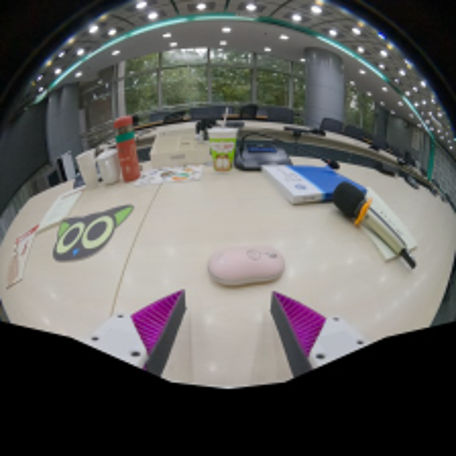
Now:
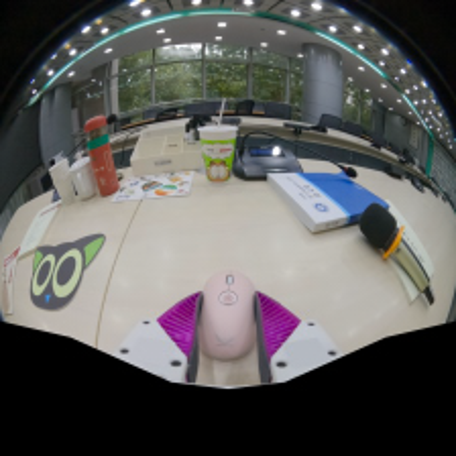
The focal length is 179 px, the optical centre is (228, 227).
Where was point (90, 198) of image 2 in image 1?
[114, 183]
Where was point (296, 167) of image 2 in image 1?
[286, 161]
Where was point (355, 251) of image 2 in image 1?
[329, 218]
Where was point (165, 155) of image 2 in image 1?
[180, 151]
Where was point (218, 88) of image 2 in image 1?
[223, 92]
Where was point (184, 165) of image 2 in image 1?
[194, 160]
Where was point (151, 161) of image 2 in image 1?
[168, 156]
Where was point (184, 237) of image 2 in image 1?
[196, 205]
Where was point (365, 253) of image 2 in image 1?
[338, 221]
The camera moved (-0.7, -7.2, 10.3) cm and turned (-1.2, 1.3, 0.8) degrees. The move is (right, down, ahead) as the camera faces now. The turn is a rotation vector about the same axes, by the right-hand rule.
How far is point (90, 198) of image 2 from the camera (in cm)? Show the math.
Same point in image 1: (114, 183)
Lens distortion: too large to triangulate
Depth: about 39.3 cm
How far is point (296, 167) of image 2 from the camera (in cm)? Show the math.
Same point in image 1: (286, 161)
Lens distortion: too large to triangulate
Depth: about 46.0 cm
